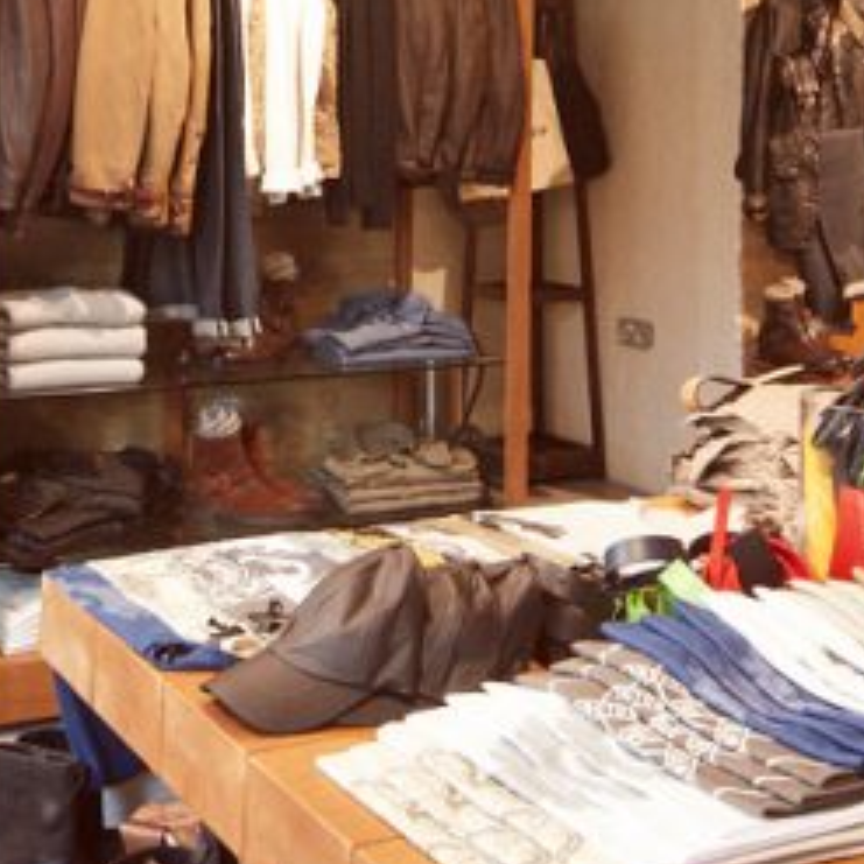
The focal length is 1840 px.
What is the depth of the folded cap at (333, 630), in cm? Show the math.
Edges: (244, 728), (422, 562)
Real size: about 22.0 cm
Size in the image = sqrt((422 - 244)^2 + (728 - 562)^2) = 243 px
Depth = focal length * real size / size in the image = 1840 * 22.0 / 243 = 166.6 cm
